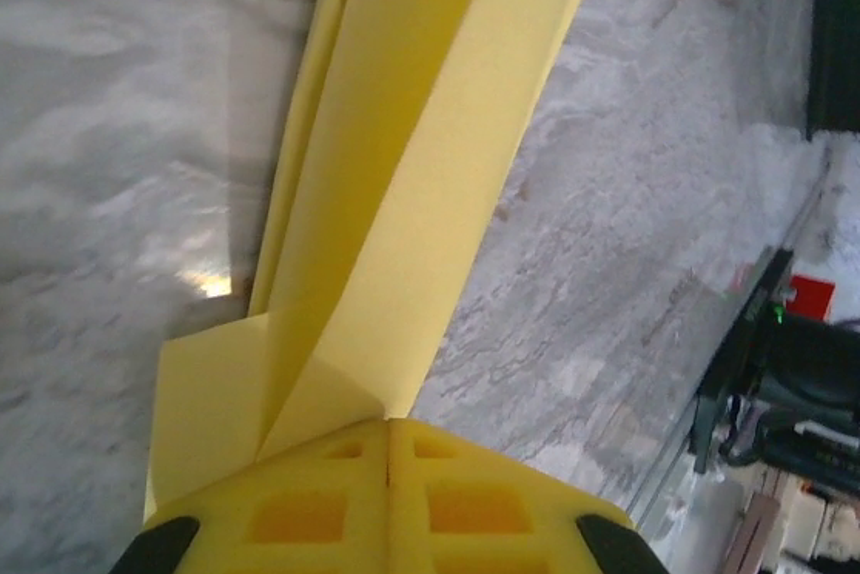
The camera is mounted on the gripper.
Operator: What translation, sideways and vertical only, points the jaws at the folded paper at (443, 135)? Report lengths in centimeters.
Robot: Shift 0.6cm right and 5.2cm up.
